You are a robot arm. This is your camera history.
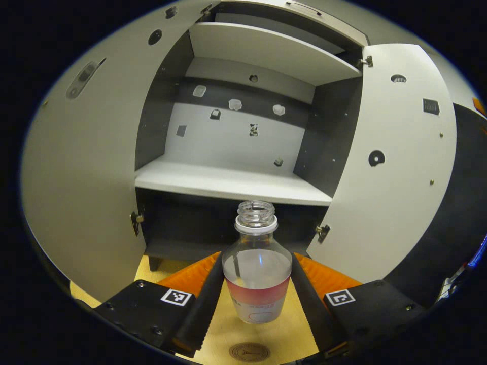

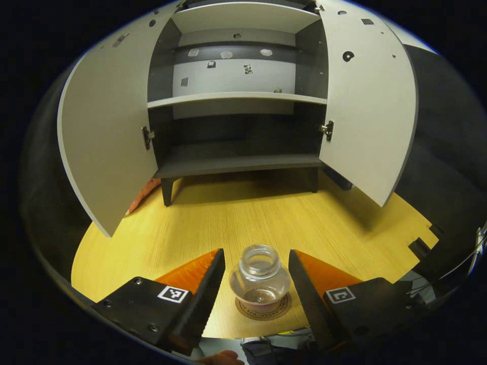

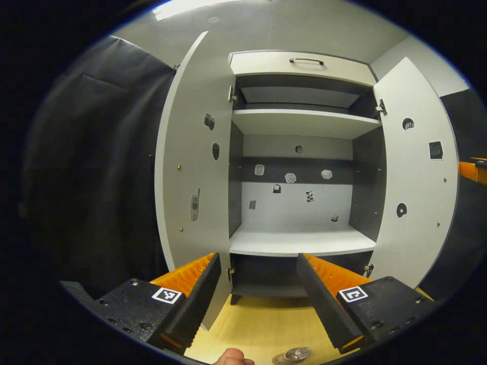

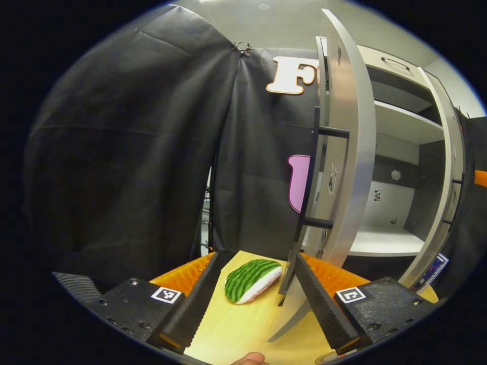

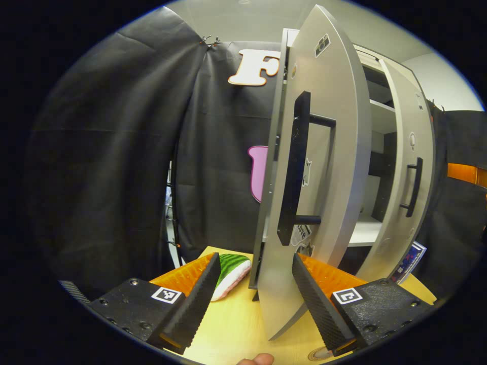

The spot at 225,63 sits 60 centimetres from the camera.
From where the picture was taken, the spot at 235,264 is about 48 centimetres away.
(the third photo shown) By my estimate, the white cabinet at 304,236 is 49 centimetres from the camera.
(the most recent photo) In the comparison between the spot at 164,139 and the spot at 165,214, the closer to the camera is the spot at 164,139.
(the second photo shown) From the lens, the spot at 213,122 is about 55 centimetres away.
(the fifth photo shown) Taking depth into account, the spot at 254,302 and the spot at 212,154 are 67 centimetres apart.
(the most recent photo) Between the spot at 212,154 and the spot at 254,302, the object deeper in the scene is the spot at 212,154.
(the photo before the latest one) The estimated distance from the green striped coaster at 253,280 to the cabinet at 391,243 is 46 centimetres.
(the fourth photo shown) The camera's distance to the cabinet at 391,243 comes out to 30 centimetres.
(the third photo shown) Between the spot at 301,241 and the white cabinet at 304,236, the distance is 5 centimetres.
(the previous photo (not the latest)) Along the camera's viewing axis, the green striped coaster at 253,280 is 42 centimetres out.
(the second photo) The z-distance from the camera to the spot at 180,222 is 36 centimetres.
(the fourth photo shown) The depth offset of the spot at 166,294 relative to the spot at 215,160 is -63 centimetres.
